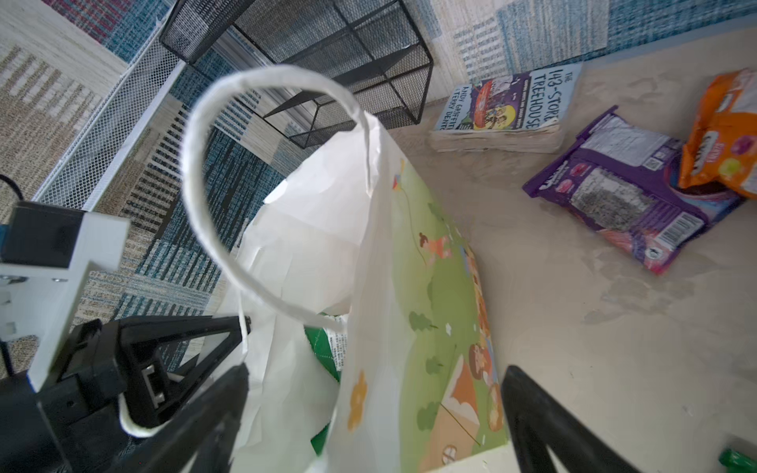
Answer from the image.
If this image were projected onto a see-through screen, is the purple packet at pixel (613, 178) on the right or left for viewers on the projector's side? Right.
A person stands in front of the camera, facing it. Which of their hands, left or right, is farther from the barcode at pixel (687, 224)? Right.
